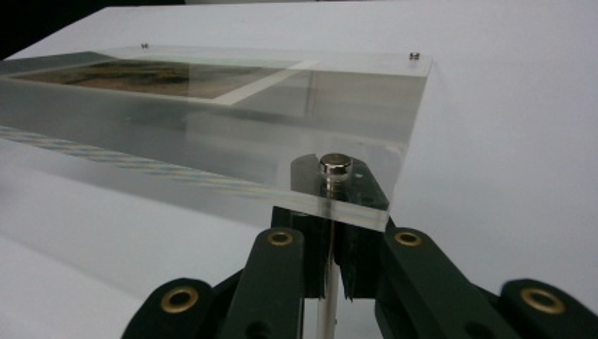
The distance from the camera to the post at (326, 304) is 8.8cm.
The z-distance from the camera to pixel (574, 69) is 22.1cm.
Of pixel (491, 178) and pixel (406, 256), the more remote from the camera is pixel (491, 178).
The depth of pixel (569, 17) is 27.3cm.
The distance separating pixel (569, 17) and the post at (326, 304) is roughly 34.5cm.
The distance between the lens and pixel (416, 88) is 22.8cm.
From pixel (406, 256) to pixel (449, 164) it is 13.2cm.
